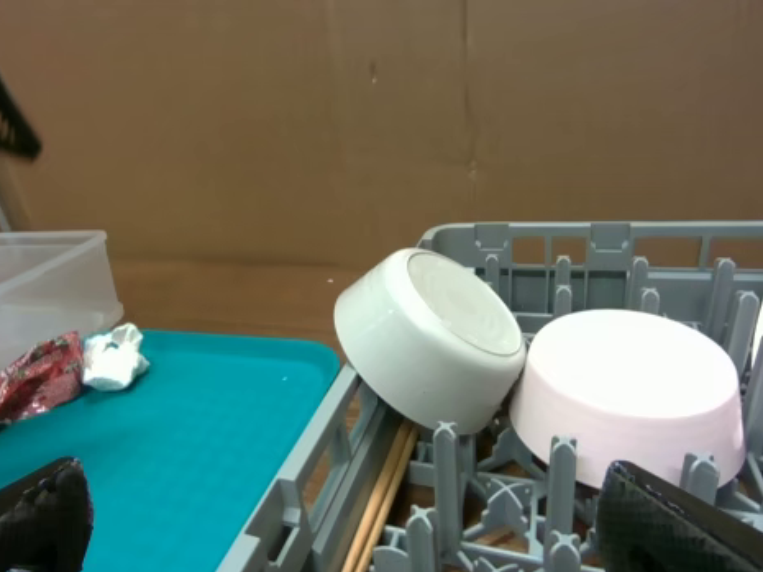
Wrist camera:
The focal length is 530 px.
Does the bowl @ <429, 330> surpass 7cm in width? Yes.
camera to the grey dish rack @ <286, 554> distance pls Looks like 20.9cm.
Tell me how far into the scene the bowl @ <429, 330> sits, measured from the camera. 26.7cm.
